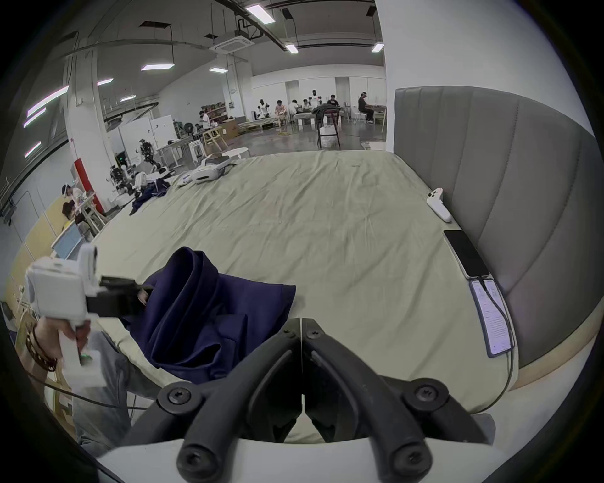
Input: Please compute the straight-line distance between the surface at (399, 231) and the surface at (335, 317).
Output: 257 millimeters
Input: between the surface at (327, 111) and the surface at (441, 222) which is further from camera
Output: the surface at (327, 111)
Input: Estimate the depth separation of the surface at (326, 129) relative to the surface at (226, 237).
Output: 2180 millimeters
Input: What's the z-distance of the surface at (319, 186) from the camera?
Output: 585 millimeters
Input: For this image, determine the depth of the surface at (335, 317).
Output: 258 millimeters
Input: Find the distance between the surface at (399, 231) and the camera.
Output: 379 millimeters
Input: Could you tell me how far apart the surface at (441, 222) and the surface at (327, 111) really are?
Output: 2854 millimeters
Input: What is the true 3D distance from the surface at (319, 186) to the surface at (326, 129)?
Output: 2675 millimeters
